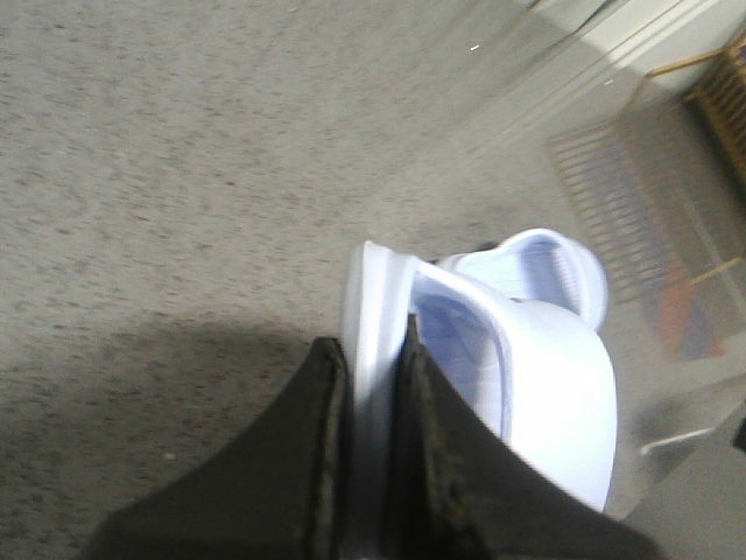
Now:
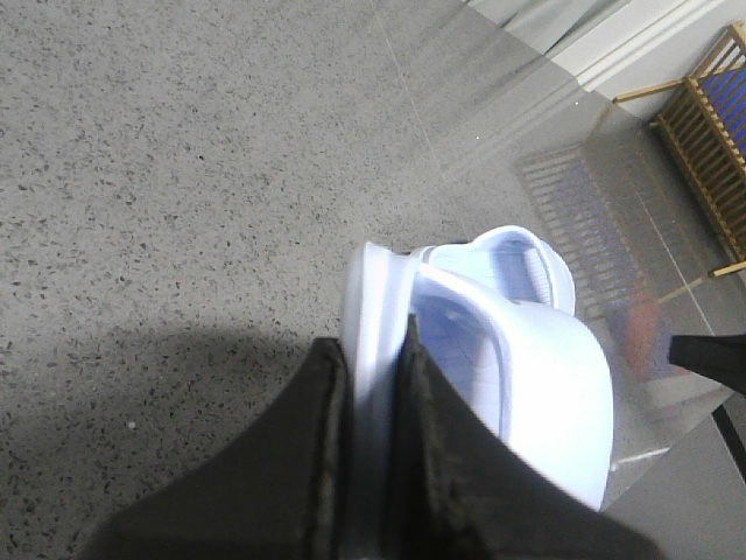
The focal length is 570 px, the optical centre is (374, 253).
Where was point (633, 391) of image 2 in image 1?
[663, 377]
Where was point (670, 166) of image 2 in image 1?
[709, 139]
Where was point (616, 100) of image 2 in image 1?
[650, 75]
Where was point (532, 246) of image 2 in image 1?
[559, 246]
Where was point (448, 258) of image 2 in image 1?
[473, 255]
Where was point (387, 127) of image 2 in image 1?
[412, 125]
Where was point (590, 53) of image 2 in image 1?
[622, 27]
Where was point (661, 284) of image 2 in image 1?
[696, 264]
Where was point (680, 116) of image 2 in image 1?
[719, 86]
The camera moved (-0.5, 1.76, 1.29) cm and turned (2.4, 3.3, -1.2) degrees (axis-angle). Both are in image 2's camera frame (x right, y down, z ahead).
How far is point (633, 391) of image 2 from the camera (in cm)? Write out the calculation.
In image 1: (663, 377)
Lens distortion: small
With the camera's turn undone = (663, 377) rotated by (-2.4, -3.3, 1.2) degrees = (623, 404)
Parallax in y = 404 − 391 = 13 px
Pixels from centre = 404 − 253 = 151 px
Depth = (focal length × move down − pixels from centre × move ahead) / parallax = (570 × 1.76 − 151 × 1.29) / 13 = (1003.2 − 194.79) / 13 = 808.41 / 13 = 62.2 cm
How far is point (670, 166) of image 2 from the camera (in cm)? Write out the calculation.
In image 1: (709, 139)
Lens distortion: small
With the camera's turn undone = (709, 139) rotated by (-2.4, -3.3, 1.2) degrees = (666, 173)
Parallax in y = 173 − 166 = 7 px, too small to triangulate
Depth by eye ≈ 148.8 cm
